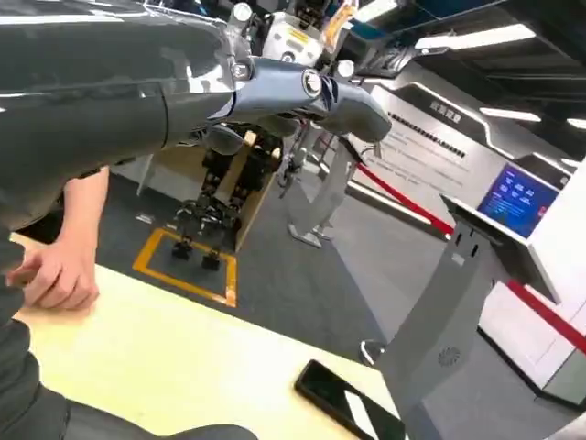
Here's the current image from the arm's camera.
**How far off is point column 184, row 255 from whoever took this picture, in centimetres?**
243.2 centimetres

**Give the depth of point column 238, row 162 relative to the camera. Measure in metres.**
2.290 metres

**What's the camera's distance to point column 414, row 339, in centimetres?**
164.3 centimetres

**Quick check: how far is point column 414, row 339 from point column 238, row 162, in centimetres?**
132.7 centimetres

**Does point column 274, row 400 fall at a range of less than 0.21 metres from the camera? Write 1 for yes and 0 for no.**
0

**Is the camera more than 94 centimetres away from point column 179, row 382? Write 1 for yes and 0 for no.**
0

